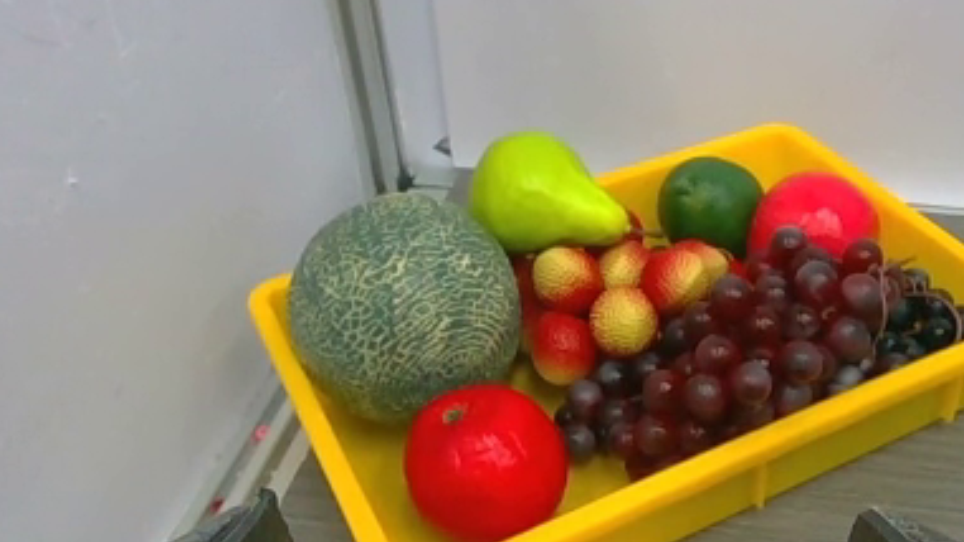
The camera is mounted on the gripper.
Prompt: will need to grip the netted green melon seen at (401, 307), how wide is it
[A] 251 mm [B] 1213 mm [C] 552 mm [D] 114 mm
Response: D

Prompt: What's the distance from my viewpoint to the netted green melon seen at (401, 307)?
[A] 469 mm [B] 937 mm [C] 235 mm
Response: A

